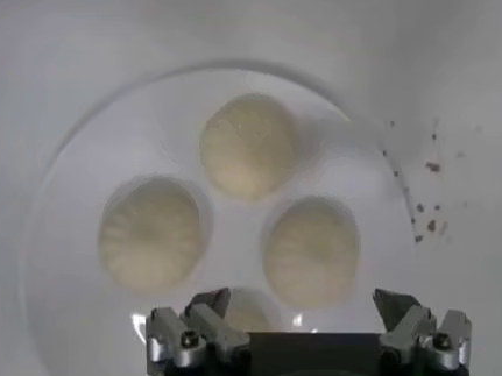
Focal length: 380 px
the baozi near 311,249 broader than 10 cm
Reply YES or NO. NO
